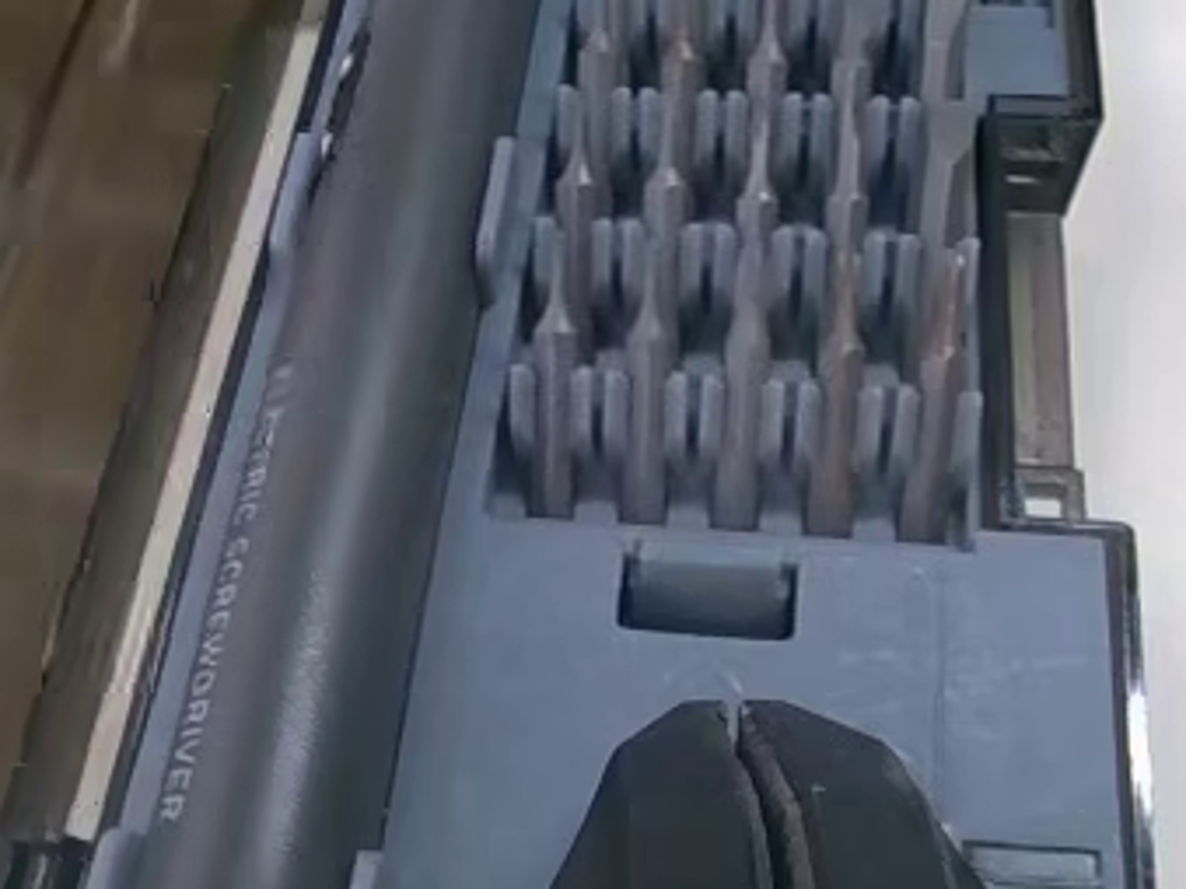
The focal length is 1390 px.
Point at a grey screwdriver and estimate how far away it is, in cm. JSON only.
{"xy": [295, 698], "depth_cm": 10.2}
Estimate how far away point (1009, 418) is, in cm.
12.1
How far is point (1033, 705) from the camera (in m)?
0.106
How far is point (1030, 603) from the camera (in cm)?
11.0
